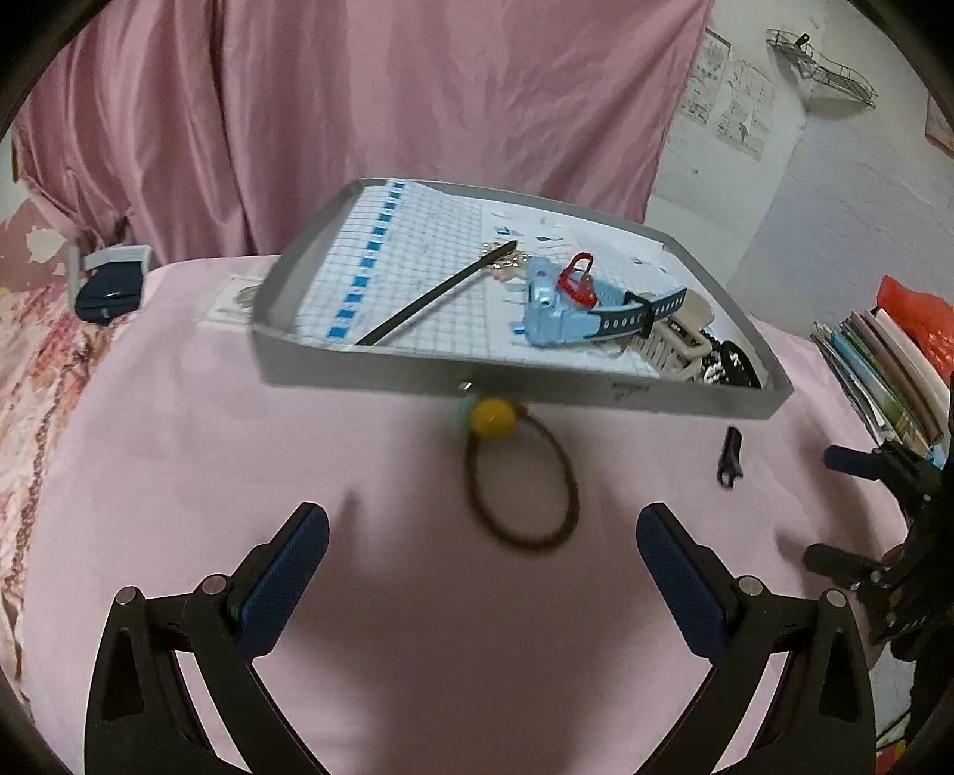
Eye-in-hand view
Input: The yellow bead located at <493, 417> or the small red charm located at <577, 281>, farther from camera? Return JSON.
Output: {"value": "small red charm"}
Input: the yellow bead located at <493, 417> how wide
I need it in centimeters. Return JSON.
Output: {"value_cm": 2.0}
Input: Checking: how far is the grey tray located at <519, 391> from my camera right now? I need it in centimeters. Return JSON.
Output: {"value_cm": 17.2}
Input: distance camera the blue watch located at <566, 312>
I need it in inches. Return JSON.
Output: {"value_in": 7.2}
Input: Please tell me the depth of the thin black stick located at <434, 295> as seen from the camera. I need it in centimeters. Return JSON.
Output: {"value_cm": 20.1}
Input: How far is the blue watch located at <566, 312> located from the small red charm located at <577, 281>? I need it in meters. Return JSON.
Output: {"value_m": 0.026}
